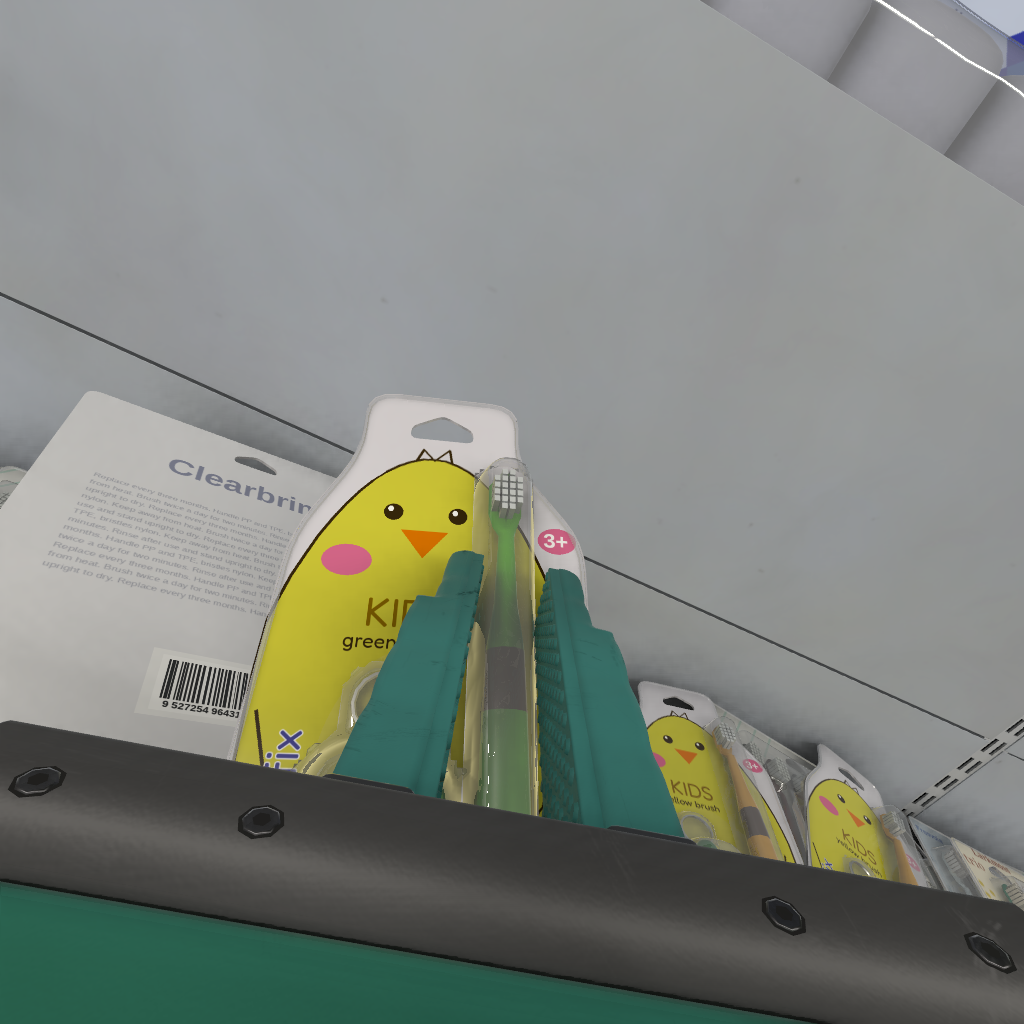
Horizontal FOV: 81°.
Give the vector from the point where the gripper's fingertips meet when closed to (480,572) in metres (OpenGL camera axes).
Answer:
(-0.009, 0.009, 0.021)

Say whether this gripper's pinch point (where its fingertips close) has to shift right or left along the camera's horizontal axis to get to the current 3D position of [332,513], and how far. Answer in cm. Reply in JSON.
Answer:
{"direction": "left", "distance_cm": 6.6}

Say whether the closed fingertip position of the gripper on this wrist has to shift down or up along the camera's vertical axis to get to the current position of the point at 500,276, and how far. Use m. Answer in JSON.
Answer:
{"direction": "up", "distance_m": 0.169}

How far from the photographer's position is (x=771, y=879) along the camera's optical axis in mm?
71

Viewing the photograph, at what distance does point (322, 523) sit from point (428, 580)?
45 mm

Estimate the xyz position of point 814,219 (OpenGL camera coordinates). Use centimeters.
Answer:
(16.9, 16.3, -33.3)

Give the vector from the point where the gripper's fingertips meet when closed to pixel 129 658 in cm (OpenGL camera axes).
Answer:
(-14.9, -2.9, -2.7)

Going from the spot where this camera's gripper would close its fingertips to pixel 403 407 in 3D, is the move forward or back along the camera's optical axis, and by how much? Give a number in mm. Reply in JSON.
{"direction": "forward", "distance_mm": 44}

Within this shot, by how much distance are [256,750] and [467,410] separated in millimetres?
150

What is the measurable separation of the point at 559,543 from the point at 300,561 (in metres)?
0.096

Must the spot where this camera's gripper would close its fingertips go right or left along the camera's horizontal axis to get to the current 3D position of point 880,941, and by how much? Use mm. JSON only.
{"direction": "right", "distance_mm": 41}

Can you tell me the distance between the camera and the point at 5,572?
0.232 m

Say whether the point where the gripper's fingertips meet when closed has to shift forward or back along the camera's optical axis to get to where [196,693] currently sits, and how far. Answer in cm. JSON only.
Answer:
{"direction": "forward", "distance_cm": 3.1}

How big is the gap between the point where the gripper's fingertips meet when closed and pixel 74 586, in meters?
0.182

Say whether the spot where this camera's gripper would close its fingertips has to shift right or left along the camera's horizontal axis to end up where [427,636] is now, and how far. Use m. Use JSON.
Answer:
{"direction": "left", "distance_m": 0.019}

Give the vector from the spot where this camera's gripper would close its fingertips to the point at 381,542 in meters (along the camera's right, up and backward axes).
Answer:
(-0.047, 0.017, -0.013)

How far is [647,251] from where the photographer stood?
346mm

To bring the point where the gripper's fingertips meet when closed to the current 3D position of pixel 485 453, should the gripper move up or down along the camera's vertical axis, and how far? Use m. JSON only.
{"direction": "up", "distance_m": 0.052}

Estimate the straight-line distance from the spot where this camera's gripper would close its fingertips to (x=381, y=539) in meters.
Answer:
0.052

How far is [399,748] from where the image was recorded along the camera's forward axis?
0.096m
